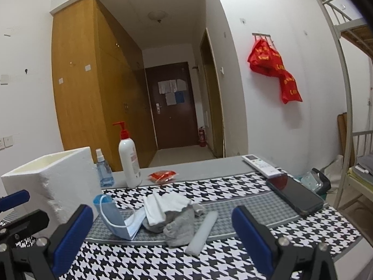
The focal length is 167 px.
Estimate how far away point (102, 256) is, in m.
0.236
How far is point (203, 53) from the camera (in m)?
2.355
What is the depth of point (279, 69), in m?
0.958
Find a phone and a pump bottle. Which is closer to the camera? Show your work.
Phone: pixel (294, 196), depth ~ 26.4 cm
Pump bottle: pixel (130, 164), depth ~ 47.0 cm
Comparison: 26.4 < 47.0
Closer: phone
